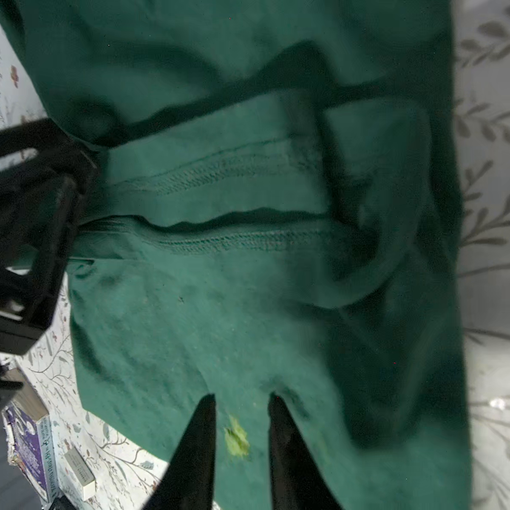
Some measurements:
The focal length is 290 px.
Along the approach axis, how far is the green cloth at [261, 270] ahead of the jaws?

27 millimeters more.

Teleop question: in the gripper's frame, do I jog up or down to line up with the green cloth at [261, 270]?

You'd move up.

